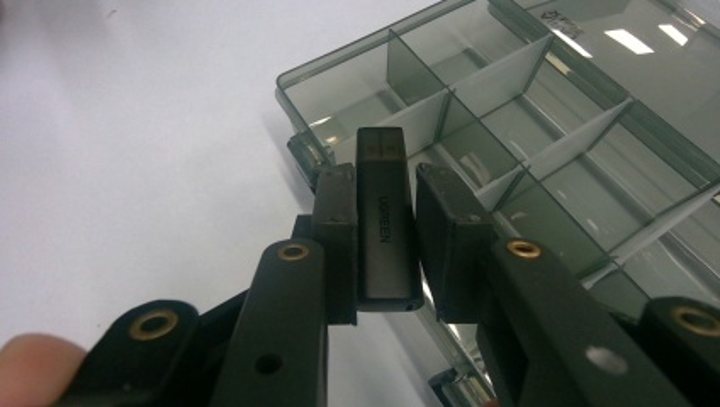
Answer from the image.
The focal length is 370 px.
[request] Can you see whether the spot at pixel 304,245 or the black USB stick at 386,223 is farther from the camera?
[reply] the black USB stick at 386,223
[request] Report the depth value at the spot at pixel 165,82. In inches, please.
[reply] about 9.0 in
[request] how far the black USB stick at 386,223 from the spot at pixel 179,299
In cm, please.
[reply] about 12.0 cm
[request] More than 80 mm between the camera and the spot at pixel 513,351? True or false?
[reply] false
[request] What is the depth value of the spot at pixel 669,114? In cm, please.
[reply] about 20.6 cm
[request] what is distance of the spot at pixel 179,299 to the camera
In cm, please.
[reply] about 17.1 cm
